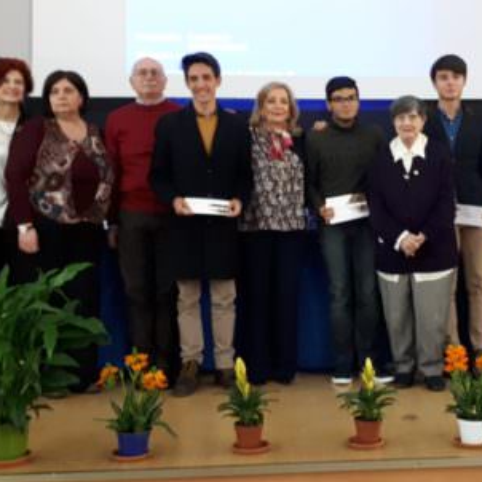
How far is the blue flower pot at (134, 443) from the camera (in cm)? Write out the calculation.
Opposite edges: (117, 444), (149, 444)
Actual span: about 9.8 cm
Span in pixels = 149 - 117 = 32 px
Focal length: about 920 px
Distance = focal length * actual span / span in pixels = 920 * 9.8 / 32 = 281.8 cm
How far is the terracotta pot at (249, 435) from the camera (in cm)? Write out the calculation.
Opposite edges: (234, 441), (264, 441)
Actual span: about 9.4 cm
Span in pixels = 264 - 234 = 30 px
Distance = focal length * actual span / span in pixels = 920 * 9.4 / 30 = 288.3 cm
